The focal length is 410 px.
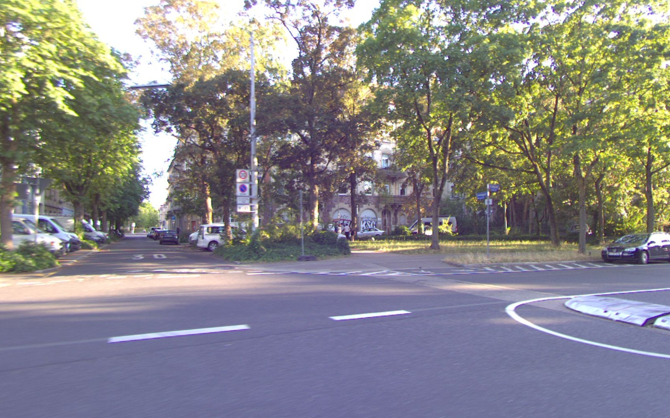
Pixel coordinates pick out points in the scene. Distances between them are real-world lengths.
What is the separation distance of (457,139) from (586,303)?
65.8 feet

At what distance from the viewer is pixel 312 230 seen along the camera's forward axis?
77.2ft

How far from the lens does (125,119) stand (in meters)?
16.5

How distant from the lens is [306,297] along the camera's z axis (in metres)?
8.83

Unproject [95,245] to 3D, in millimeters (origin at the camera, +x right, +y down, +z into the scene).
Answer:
(-18173, 2668, 31189)

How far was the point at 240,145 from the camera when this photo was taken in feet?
76.2

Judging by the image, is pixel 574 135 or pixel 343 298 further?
pixel 574 135

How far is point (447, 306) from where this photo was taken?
778 cm

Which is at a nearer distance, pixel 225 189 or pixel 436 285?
pixel 436 285

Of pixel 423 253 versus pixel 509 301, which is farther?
pixel 423 253

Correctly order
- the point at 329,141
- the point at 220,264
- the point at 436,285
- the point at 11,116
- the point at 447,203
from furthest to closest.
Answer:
1. the point at 447,203
2. the point at 329,141
3. the point at 220,264
4. the point at 11,116
5. the point at 436,285

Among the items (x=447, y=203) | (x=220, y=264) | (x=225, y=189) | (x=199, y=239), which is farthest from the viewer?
(x=447, y=203)

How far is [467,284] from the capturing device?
10.9 meters

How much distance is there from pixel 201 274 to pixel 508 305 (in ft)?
31.1

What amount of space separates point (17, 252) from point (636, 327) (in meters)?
18.0

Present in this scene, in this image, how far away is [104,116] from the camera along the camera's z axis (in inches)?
608

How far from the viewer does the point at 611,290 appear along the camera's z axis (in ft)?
33.4

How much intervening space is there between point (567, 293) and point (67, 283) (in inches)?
521

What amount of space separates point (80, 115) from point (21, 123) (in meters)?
2.61

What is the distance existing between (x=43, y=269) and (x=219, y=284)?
8279mm

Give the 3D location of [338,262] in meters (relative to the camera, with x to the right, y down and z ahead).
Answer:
(0.17, 2.19, 17.53)

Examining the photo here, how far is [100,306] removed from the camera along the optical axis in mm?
8006

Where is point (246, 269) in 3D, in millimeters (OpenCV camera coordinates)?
(-3311, 2175, 15349)
